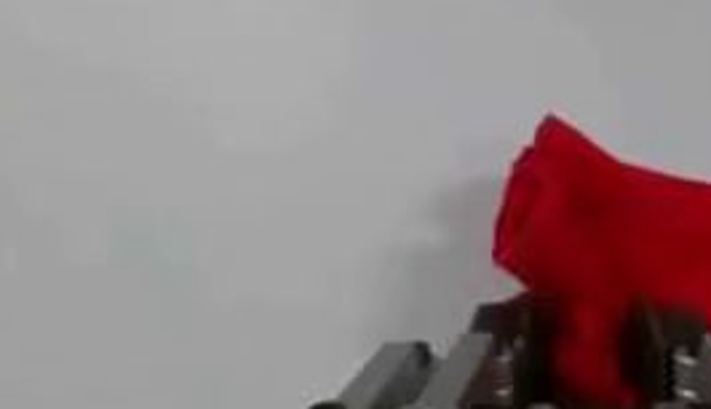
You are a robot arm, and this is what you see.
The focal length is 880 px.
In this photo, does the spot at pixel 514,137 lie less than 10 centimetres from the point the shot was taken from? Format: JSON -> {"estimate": false}
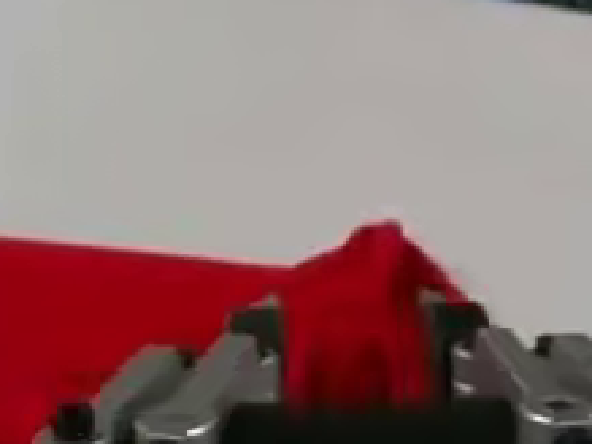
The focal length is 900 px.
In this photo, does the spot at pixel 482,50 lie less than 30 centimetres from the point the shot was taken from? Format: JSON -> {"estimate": false}
